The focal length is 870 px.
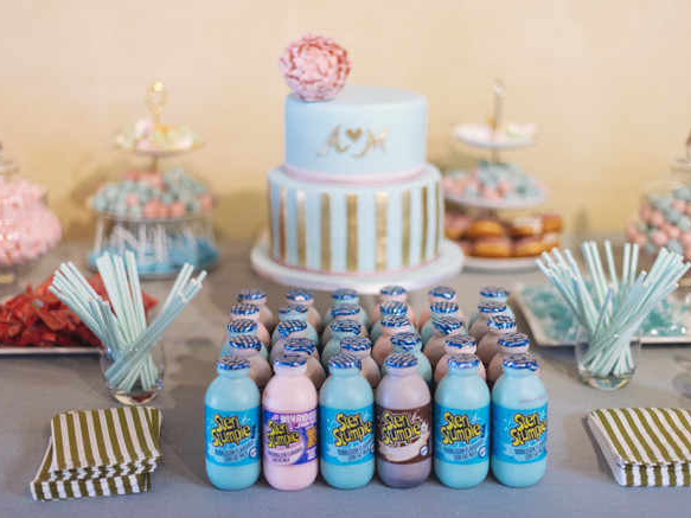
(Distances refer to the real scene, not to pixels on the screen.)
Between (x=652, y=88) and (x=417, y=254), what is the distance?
892 millimetres

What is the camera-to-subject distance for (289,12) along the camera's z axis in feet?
6.58

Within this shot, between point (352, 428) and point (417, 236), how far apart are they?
617 millimetres

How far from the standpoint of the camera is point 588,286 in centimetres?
146

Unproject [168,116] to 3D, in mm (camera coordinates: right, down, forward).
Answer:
(-417, -336, 2053)

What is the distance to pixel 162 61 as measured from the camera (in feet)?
6.62

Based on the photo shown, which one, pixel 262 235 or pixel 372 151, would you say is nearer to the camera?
pixel 372 151

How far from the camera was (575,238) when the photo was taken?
2048 millimetres

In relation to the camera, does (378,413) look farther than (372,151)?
No

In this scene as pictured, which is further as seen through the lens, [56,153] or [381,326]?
[56,153]

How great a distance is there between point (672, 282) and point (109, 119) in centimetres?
136

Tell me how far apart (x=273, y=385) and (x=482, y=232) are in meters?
0.93

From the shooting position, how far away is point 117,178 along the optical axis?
2.09 meters

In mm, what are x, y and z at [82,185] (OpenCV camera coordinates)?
(-636, -178, 2100)

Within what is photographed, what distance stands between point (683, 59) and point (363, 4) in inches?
30.4

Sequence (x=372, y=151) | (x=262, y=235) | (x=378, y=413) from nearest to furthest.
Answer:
(x=378, y=413)
(x=372, y=151)
(x=262, y=235)

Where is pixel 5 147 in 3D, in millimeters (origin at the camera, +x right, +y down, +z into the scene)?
(-806, -264, 2061)

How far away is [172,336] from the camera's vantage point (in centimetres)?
148

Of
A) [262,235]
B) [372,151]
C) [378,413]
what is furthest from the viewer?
[262,235]

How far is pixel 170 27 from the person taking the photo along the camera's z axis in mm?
2002

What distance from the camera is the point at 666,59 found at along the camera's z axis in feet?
6.73

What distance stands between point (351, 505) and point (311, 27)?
4.31ft

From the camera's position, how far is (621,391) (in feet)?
4.19
